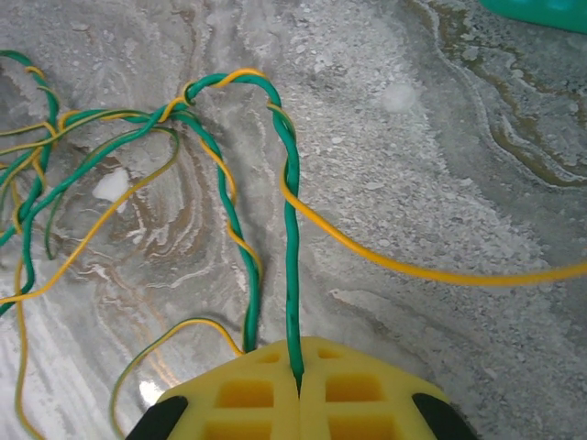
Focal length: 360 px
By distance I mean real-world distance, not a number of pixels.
<question>Please determine how far apart the spot at x=529, y=372 and the spot at x=323, y=137 are. No need to be exact. Say it as you would aloud.</question>
<answer>ten centimetres</answer>
<question>Estimate the camera's range to the spot at x=202, y=187. No need to be exact. Say it as you would aloud.</question>
<answer>fifteen centimetres</answer>
<question>Find the distance between the spot at x=529, y=372 and the camera. No need to be exact. Say it as you would aloud.</question>
<answer>ten centimetres</answer>
<question>For this image, is the spot at x=462, y=27 less than 6 centimetres away from the camera?</question>
<answer>no</answer>
<question>what depth is the spot at x=83, y=418 at
No need to be exact. Say it as you would aloud.</question>
<answer>fourteen centimetres</answer>
<question>Give me the difference in range between the spot at x=133, y=186 and the spot at x=323, y=137, the first being farther. No need to be exact. Say it as you would aloud.</question>
<answer>two centimetres</answer>
<question>Compute the depth of the spot at x=216, y=14 in camera coordinates. No need to be exact. Say it as you would aloud.</question>
<answer>seventeen centimetres</answer>
